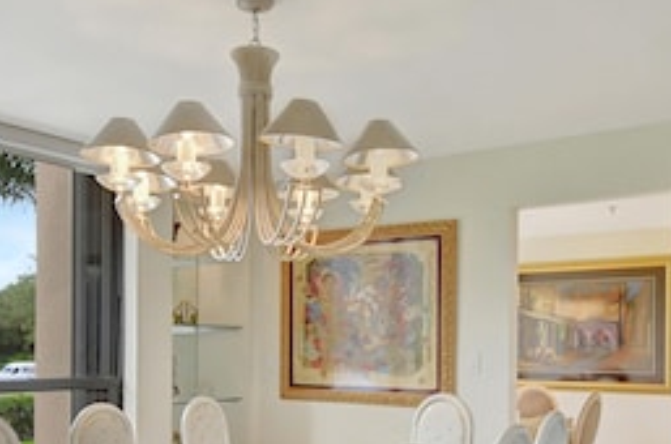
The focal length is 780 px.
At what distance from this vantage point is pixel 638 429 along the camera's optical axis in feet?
20.8

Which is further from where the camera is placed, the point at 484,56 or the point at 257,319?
the point at 257,319

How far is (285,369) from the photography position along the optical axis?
16.9ft

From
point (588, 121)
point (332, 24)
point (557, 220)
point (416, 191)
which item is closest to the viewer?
point (332, 24)

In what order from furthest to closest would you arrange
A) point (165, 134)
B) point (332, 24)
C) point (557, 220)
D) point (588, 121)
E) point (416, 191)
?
point (557, 220) > point (416, 191) > point (588, 121) > point (332, 24) > point (165, 134)

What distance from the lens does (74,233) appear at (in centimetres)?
451

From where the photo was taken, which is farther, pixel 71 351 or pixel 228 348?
pixel 228 348

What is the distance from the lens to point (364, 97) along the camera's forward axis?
11.7 ft

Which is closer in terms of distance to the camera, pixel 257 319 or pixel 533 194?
pixel 533 194

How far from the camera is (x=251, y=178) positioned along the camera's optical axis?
253 cm

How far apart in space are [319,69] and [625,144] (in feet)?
5.88

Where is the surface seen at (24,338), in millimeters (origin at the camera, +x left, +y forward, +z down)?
(1652, 4125, 632)

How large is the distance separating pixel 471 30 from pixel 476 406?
7.74 feet

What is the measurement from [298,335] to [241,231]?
107 inches

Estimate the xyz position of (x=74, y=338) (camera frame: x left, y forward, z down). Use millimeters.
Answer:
(1477, 4385, 672)

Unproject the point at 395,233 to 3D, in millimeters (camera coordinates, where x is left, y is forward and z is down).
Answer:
(-372, 4802, 90)

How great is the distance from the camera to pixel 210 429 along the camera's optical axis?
3.51 meters

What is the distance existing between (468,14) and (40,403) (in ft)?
9.92

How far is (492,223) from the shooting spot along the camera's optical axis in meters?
4.46

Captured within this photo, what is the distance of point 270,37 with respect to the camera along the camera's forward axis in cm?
286

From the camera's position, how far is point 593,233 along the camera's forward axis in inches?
272

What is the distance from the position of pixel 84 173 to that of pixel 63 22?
6.15ft

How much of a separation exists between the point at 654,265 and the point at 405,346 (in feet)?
9.69
